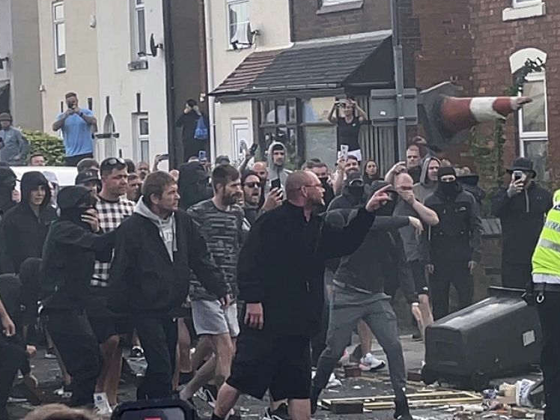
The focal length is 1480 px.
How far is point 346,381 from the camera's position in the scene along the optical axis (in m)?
13.8

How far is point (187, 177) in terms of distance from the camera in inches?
618

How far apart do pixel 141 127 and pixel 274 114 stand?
256 inches

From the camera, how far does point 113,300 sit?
10828 mm

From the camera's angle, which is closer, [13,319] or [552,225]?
[552,225]

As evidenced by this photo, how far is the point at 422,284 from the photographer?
15.5m

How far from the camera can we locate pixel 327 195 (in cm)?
1558

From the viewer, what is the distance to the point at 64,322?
1100cm

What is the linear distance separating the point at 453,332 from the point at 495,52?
9314mm

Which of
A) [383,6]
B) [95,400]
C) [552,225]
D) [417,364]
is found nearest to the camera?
[552,225]

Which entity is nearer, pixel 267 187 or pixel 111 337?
pixel 111 337

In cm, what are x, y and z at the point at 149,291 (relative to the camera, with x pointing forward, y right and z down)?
(1074, -95, 59)

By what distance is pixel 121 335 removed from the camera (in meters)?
11.6

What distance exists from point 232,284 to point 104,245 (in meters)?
1.43

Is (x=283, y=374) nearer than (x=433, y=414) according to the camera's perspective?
Yes

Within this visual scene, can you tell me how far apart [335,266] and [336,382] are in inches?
44.2

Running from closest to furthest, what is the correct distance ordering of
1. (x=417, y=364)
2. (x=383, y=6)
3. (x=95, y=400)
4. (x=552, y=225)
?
(x=552, y=225) → (x=95, y=400) → (x=417, y=364) → (x=383, y=6)

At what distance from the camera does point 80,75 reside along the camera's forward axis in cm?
3418

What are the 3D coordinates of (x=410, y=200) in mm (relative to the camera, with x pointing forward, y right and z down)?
(12584, 1115, -83)

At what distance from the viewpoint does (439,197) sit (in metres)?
15.1

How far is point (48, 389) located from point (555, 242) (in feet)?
18.3

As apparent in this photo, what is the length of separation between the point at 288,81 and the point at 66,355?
45.3ft

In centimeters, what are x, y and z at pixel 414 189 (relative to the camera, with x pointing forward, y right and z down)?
(1570, 143, -22)
